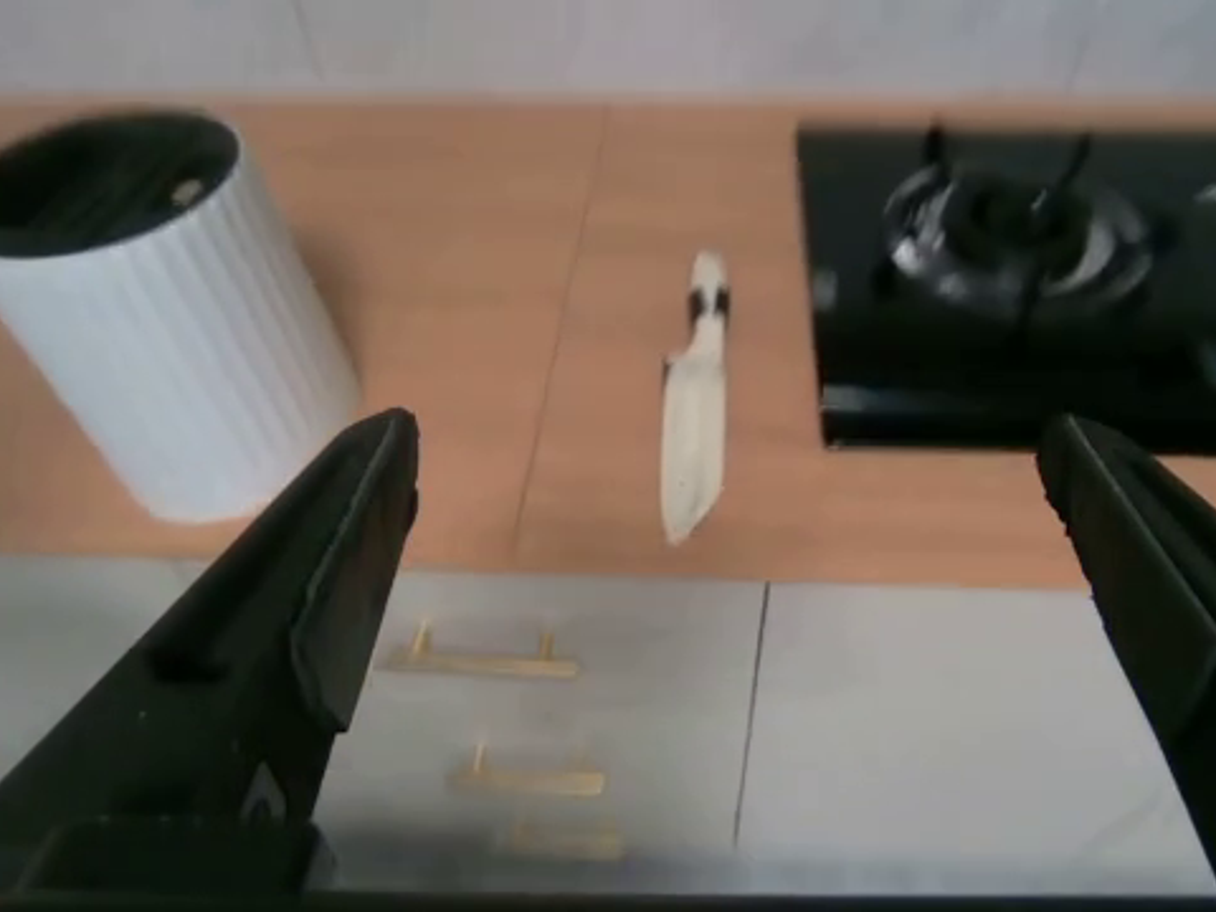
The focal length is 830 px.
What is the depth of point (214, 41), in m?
0.871
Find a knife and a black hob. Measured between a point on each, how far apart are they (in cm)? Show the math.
Knife: at (695, 404), depth ≈ 56.0 cm
Black hob: at (1133, 279), depth ≈ 64.9 cm
Offset across the image ≈ 36.5 cm
Depth offset = 64.9 - 56.0 = 8.9 cm
Total distance = √(offset across the image² + depth offset²) = √(36.5² + 8.9²) = 37.6 cm
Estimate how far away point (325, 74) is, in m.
0.892
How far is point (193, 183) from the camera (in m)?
0.428
